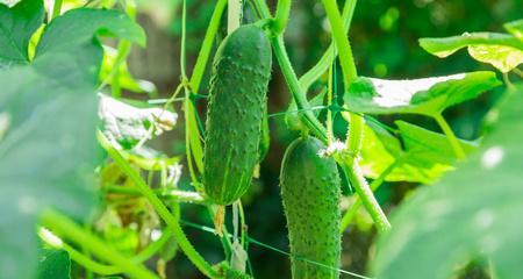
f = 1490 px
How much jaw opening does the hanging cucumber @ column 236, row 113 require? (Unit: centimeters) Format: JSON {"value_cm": 3.5}
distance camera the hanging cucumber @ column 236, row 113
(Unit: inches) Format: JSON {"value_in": 37.5}
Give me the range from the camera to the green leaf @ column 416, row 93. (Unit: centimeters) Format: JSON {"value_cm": 88.9}
